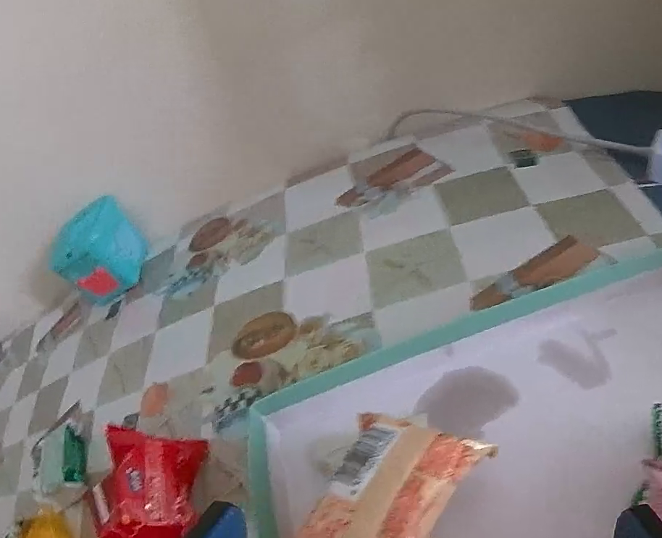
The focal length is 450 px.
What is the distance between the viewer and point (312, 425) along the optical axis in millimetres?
247

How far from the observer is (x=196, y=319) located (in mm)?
369

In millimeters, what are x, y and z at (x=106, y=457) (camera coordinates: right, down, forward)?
(-190, 136, 308)

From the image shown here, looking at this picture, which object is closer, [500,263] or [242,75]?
[500,263]

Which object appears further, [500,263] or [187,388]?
[187,388]

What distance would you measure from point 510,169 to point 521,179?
0.061 ft

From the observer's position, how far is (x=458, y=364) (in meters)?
0.240

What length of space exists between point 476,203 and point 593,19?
0.267 metres

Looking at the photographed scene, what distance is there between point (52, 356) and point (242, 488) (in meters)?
0.358

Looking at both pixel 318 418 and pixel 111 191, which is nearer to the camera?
pixel 318 418

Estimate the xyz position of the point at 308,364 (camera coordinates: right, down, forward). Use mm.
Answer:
(-15, 61, 286)

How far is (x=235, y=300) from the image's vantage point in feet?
1.196

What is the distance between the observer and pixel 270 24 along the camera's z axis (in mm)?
374

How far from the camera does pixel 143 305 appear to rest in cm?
42.5

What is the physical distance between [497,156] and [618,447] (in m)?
0.277

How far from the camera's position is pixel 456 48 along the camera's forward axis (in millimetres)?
394

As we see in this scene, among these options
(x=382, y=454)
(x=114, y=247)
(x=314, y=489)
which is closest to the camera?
(x=382, y=454)

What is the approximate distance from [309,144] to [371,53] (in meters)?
0.113

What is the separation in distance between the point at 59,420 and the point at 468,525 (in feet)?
1.288

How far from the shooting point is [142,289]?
17.66 inches

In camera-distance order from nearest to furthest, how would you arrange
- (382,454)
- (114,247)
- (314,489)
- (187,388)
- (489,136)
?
1. (382,454)
2. (314,489)
3. (187,388)
4. (489,136)
5. (114,247)

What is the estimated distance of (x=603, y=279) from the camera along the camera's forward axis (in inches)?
8.66

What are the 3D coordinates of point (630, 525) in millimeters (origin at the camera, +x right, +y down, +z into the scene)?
(65, 55, 70)
